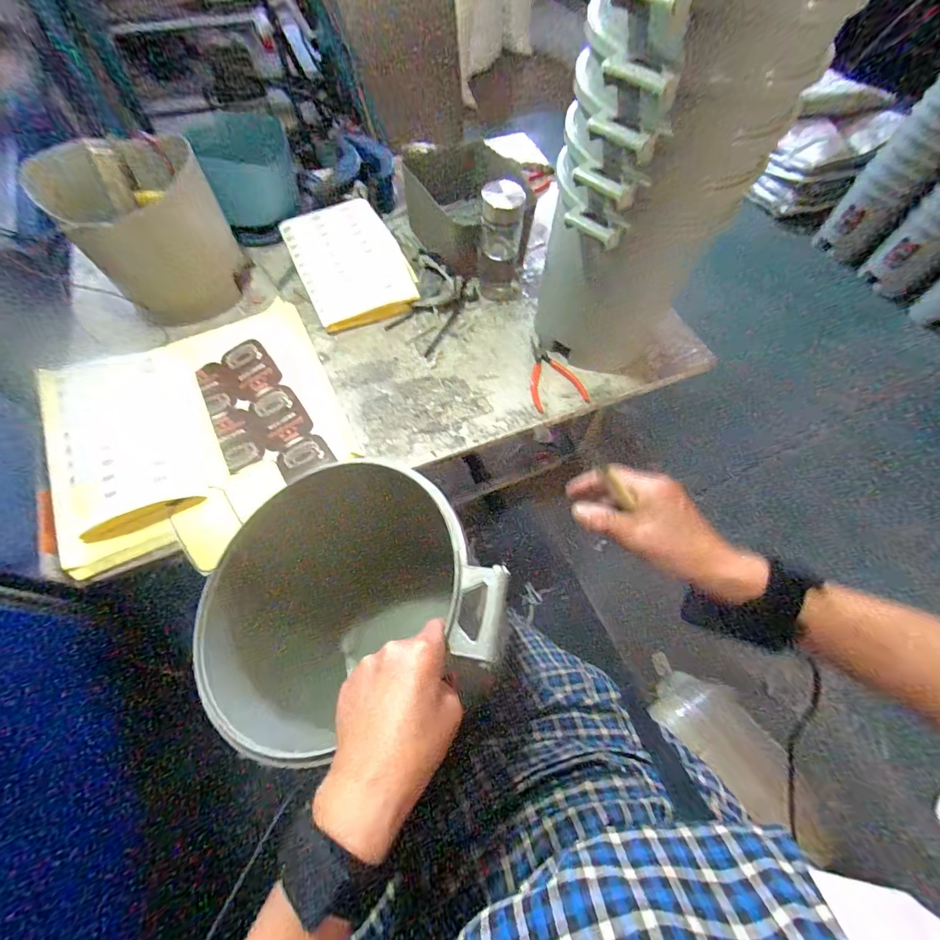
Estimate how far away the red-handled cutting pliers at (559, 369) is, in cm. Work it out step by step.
Edge pixels: (541, 346), (541, 415)
Physical size across the view ~ 11.8 cm
Apparent size = 415 - 346 = 69 px
Focal length ~ 420 px
Distance = focal length * physical size / apparent size = 420 * 11.8 / 69 = 71.8 cm
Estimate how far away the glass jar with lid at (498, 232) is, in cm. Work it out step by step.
Edge pixels: (504, 179), (497, 301)
Physical size across the view ~ 21.3 cm
Apparent size = sqrt((504 - 497)**2 + (301 - 179)**2) = 122 px
Distance = focal length * physical size / apparent size = 420 * 21.3 / 122 = 73.3 cm
